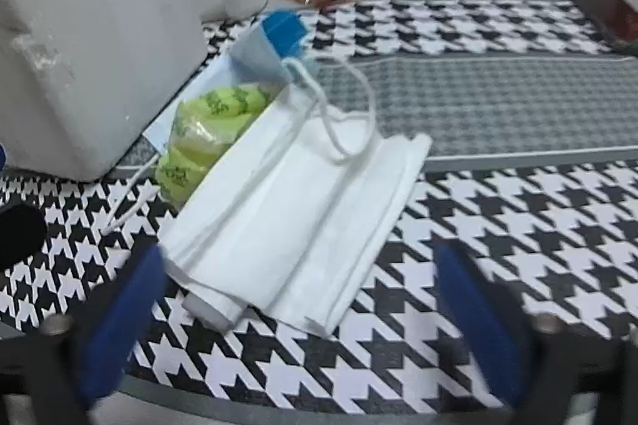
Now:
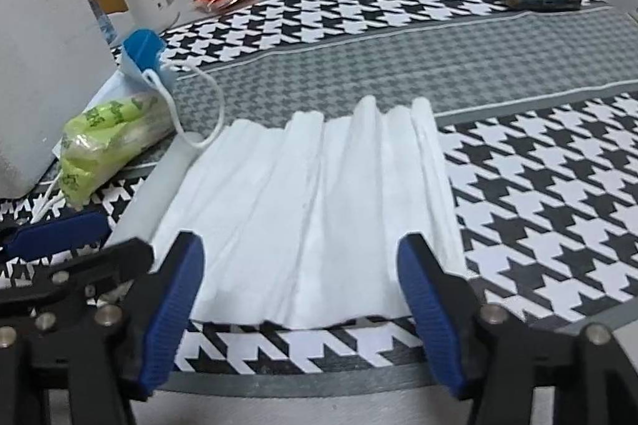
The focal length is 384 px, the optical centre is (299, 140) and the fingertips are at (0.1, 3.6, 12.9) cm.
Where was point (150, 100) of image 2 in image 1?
[274, 91]
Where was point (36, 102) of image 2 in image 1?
[124, 73]
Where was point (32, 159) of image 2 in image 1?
[112, 139]
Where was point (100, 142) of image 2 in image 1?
[226, 135]
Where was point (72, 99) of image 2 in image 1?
[166, 77]
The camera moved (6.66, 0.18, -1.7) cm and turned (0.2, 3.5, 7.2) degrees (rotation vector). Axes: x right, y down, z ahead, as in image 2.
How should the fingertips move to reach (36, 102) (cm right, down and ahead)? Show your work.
Same point in image 1: (124, 73)
Lens distortion: too large to triangulate
Estimated depth ≈ 24.4 cm
Right of the camera ≈ -20.2 cm
Down from the camera ≈ -2.9 cm
Offset = (right, down, depth) - fingertips = (-20.2, -2.9, 24.4) - (0.1, 3.6, 12.9) = (-20.3, -6.5, 11.5) cm
Between the fingers? no
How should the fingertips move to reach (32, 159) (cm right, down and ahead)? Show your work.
Same point in image 1: (112, 139)
Lens distortion: too large to triangulate
Estimated depth ≈ 23.8 cm
Right of the camera ≈ -20.2 cm
Down from the camera ≈ 1.5 cm
Offset = (right, down, depth) - fingertips = (-20.2, 1.5, 23.8) - (0.1, 3.6, 12.9) = (-20.3, -2.1, 10.9) cm
Between the fingers? no
